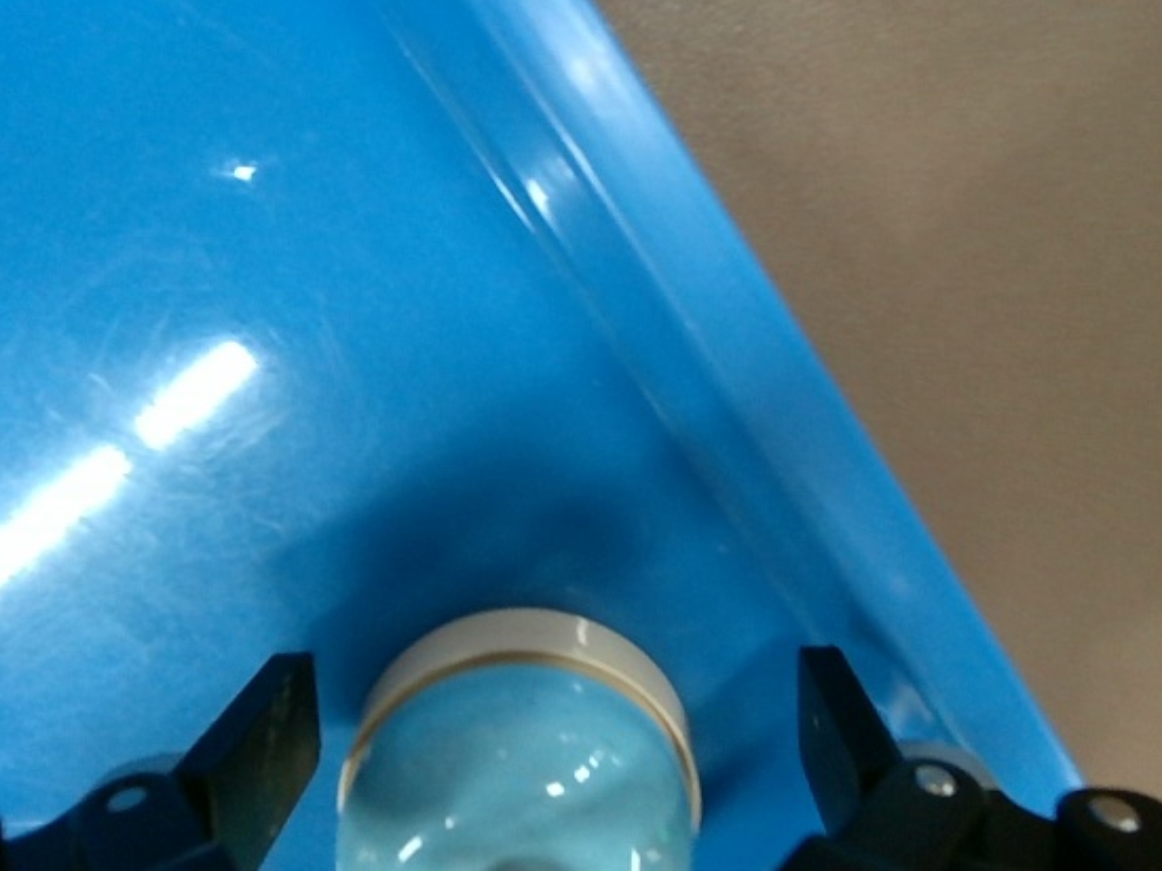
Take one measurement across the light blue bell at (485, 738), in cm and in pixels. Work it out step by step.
True span ≈ 5.8 cm
Edge pixels: (355, 738), (689, 738)
Span in pixels = 689 − 355 = 334 px
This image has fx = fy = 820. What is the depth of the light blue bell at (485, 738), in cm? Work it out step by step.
Distance from the camera = focal length × true span / span in pixels = 820 × 5.8 / 334 = 14.2 cm
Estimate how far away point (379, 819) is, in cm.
13.0
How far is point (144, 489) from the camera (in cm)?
14.2
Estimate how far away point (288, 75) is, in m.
0.129
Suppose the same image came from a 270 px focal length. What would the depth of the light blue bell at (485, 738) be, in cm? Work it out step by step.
Distance from the camera = focal length × true span / span in pixels = 270 × 5.8 / 334 = 4.7 cm
